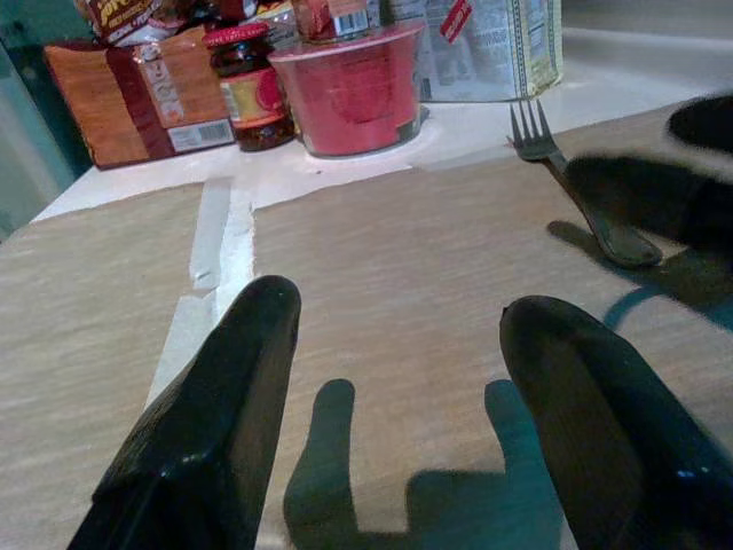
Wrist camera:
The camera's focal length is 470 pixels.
larger camera distance the surface at (x=125, y=150) or the surface at (x=439, y=204) ... surface at (x=125, y=150)
camera depth of the surface at (x=123, y=276) (centimeters) ... 27
camera range to the orange packet at (x=132, y=99) (centimeters) ... 46
